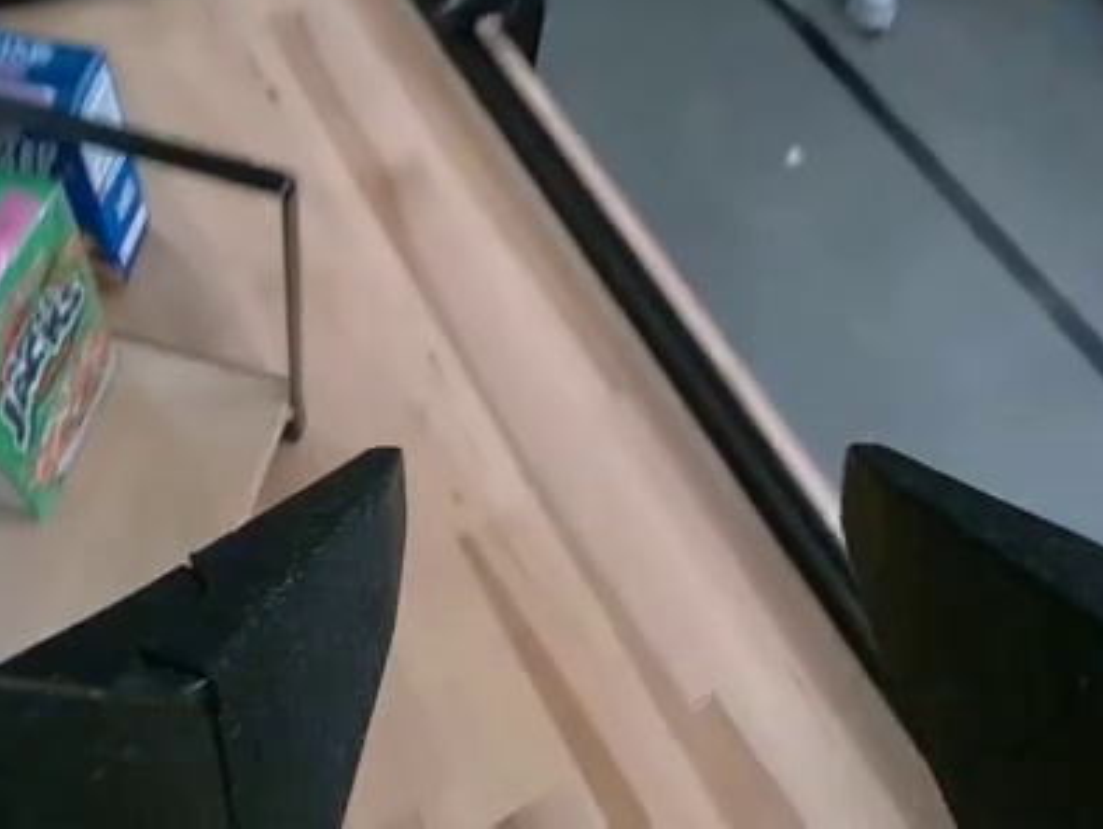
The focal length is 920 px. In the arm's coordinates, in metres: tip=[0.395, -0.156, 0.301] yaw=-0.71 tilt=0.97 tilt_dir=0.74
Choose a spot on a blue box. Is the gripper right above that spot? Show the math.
Blue box: at (43, 71)
Where the gripper would land: (436, 806)
Offset right in the picture ≈ -0.183 m
Offset up in the picture ≈ 0.239 m
Picture right, in the arm's axes = (cos(yaw), sin(yaw)) = (cos(-0.71), sin(-0.71)) = (0.758, -0.652)
Picture up, in the arm's axes = (-sin(yaw), cos(yaw)) = (0.652, 0.758)
Move = offset right × picture right + offset up × picture up = -0.183 × (0.758, -0.652) + 0.239 × (0.652, 0.758) = (0.017, 0.300) m
New position = tip + move = (0.395, -0.156) + (0.017, 0.300) = (0.412, 0.144) m
Distance to move = √(0.017² + 0.300²) = 0.300 m
Lined up (within 0.02 m)? 0.300 ≥ 0.02, so no
